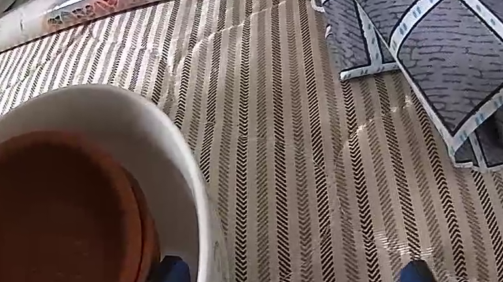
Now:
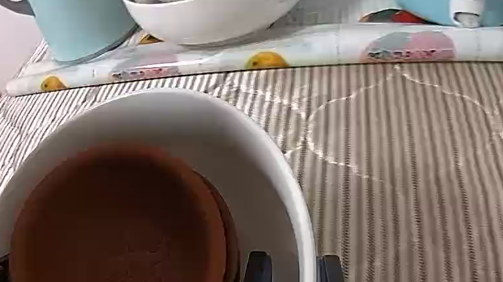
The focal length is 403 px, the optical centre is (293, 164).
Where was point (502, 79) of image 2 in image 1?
[214, 11]
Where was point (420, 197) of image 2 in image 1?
hidden
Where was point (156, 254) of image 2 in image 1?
moved
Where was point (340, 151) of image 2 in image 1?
out of view
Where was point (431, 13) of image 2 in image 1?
out of view
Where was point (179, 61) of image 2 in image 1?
out of view
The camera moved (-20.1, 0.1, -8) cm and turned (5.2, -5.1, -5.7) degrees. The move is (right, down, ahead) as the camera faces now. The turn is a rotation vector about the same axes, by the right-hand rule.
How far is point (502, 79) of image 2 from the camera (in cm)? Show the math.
Same point in image 1: (214, 11)
Lens distortion: too large to triangulate
Estimated depth ≈ 31.3 cm
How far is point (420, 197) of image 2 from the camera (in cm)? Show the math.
Same point in image 1: hidden, so can't triangulate
Estimated depth ≈ 25.8 cm
